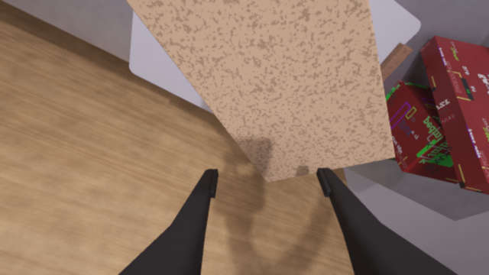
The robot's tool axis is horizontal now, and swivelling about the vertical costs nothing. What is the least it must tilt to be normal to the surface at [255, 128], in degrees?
Roughly 90°.

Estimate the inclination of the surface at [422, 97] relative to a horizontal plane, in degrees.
Roughly 90°.

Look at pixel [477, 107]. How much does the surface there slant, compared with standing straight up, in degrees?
Roughly 19°.

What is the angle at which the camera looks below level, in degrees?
Roughly 46°.

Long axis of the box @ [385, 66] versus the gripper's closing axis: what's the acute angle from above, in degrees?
Roughly 69°.

